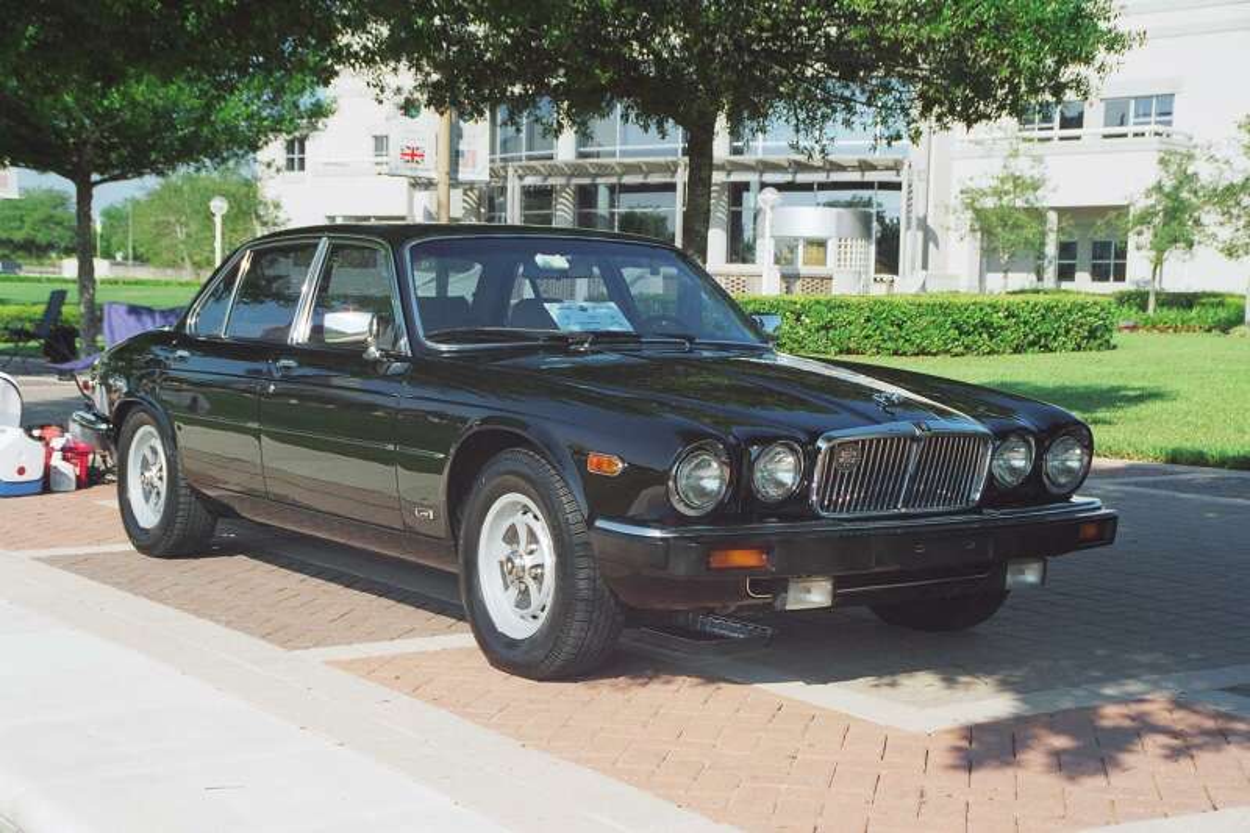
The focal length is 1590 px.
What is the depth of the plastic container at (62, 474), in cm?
1089.8
